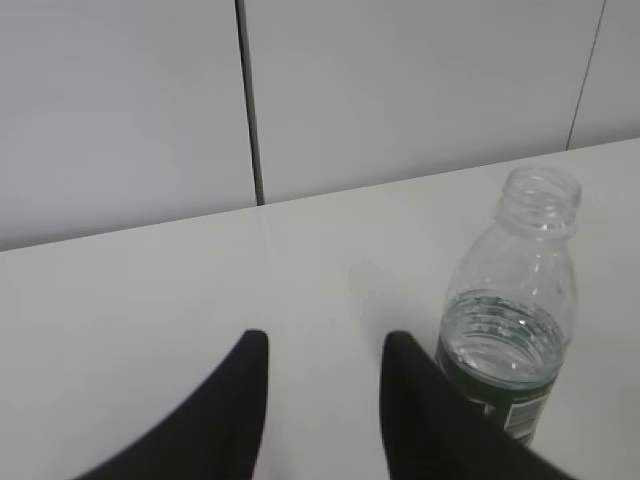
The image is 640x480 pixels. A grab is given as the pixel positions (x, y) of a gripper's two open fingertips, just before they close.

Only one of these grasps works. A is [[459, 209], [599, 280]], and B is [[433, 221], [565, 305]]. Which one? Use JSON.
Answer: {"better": "A", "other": "slips"}

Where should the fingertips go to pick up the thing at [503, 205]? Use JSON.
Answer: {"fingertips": [[464, 236], [588, 265]]}

